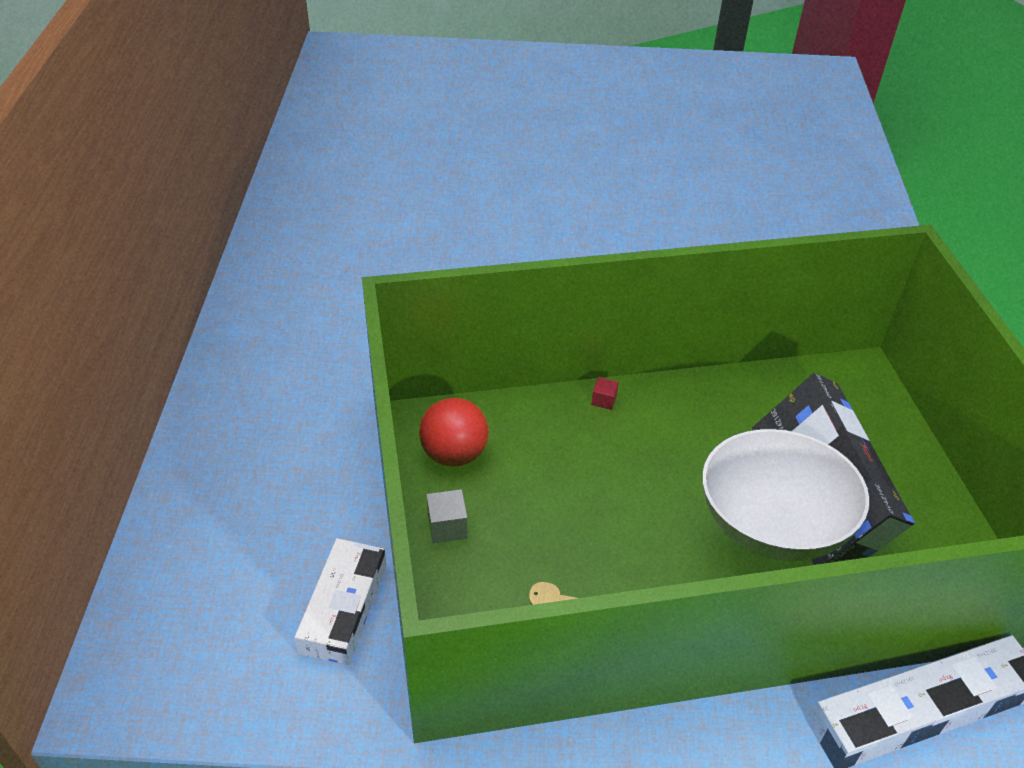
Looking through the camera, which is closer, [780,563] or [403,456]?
[780,563]

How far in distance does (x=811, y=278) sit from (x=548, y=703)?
537mm

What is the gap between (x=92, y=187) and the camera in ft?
2.938

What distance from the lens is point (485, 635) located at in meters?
0.744

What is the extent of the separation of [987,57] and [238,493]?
11.232 feet

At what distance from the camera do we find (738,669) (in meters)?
0.856

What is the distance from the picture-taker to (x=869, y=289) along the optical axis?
1.121 m

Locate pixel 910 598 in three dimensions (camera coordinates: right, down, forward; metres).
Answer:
(0.319, 0.172, 0.820)

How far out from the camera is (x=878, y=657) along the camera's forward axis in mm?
888

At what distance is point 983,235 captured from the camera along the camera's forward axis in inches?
112.22

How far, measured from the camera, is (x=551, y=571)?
96.6 cm

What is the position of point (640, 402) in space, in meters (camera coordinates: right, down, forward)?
(0.141, 0.020, 1.122)

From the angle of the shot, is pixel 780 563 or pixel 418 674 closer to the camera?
pixel 418 674

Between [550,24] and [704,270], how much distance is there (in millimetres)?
2513

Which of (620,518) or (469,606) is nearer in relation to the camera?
(469,606)

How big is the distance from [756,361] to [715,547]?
271 millimetres

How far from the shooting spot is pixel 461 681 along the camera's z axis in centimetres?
78.7
